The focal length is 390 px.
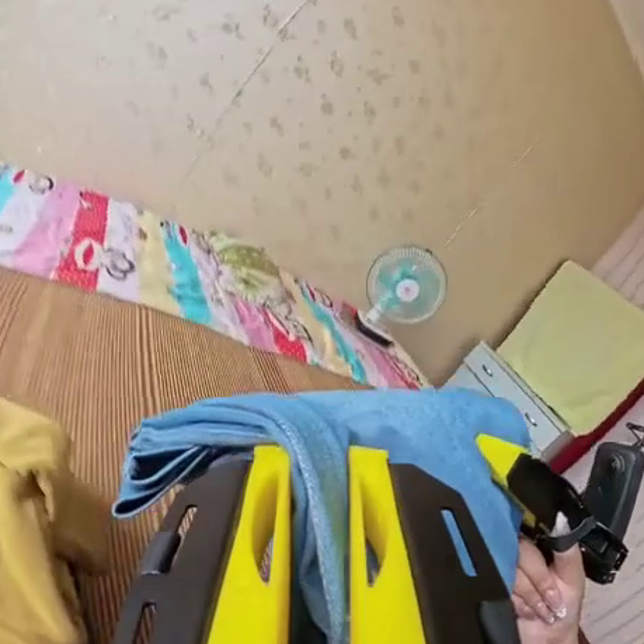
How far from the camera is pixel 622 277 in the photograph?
2.719 metres

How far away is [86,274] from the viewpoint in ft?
3.145

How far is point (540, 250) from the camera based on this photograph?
265.2cm

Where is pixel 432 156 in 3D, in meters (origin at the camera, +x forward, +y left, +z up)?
(2.029, -0.556, 0.894)

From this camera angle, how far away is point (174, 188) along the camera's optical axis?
165.1 centimetres

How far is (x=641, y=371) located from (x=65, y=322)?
2.967 m

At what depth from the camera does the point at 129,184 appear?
155.8 centimetres

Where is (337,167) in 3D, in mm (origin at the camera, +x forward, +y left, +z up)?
(1894, -69, 742)

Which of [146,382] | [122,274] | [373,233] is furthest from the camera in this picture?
[373,233]

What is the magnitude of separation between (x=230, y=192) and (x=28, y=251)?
100.2 centimetres

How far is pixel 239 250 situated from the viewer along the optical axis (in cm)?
168.4

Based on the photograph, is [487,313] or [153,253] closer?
[153,253]

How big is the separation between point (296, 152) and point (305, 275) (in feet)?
2.068

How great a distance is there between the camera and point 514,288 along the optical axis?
275.7 centimetres

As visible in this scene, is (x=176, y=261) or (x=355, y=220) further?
(x=355, y=220)

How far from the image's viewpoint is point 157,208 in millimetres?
1657

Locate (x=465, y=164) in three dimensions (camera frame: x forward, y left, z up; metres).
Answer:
(2.116, -0.760, 0.907)

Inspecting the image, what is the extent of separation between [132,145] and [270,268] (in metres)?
0.774

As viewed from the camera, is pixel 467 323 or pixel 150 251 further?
pixel 467 323

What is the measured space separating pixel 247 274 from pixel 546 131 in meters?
1.995

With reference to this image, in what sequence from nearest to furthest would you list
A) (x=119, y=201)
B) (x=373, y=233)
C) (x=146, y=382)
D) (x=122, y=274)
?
(x=146, y=382), (x=122, y=274), (x=119, y=201), (x=373, y=233)

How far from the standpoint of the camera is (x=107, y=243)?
1.186m

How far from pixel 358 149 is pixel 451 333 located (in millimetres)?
1445
